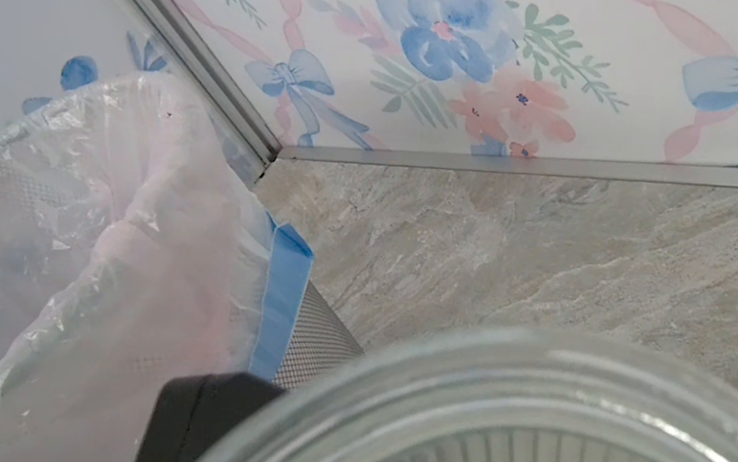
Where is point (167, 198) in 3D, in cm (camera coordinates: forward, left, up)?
(33.7, 8.8, 1.3)

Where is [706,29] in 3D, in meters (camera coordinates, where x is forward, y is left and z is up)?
(0.474, -0.270, 0.153)

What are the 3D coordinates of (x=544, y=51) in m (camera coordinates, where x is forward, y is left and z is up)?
(0.589, -0.165, 0.157)

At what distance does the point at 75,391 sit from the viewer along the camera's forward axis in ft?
1.044

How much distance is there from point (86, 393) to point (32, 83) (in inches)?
23.32

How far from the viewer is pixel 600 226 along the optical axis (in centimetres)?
55.5

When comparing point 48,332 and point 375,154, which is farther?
point 375,154

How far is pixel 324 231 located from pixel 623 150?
1.138 ft

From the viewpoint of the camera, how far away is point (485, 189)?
675mm

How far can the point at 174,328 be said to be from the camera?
0.339m

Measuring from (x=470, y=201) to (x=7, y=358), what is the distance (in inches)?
17.70

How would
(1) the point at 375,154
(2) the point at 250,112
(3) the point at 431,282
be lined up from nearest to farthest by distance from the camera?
(3) the point at 431,282 → (1) the point at 375,154 → (2) the point at 250,112

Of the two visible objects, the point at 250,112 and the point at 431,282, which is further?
the point at 250,112

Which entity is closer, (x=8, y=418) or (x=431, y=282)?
(x=8, y=418)

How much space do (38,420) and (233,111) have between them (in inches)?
27.18

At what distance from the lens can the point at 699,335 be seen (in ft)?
1.429

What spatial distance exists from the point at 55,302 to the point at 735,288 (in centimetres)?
42.5

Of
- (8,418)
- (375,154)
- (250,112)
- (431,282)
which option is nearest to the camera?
(8,418)

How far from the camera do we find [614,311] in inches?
19.29

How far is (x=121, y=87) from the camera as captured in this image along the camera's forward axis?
18.93 inches

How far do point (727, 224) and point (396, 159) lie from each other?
41.2cm

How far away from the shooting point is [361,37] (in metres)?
0.731

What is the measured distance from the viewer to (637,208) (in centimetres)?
54.6
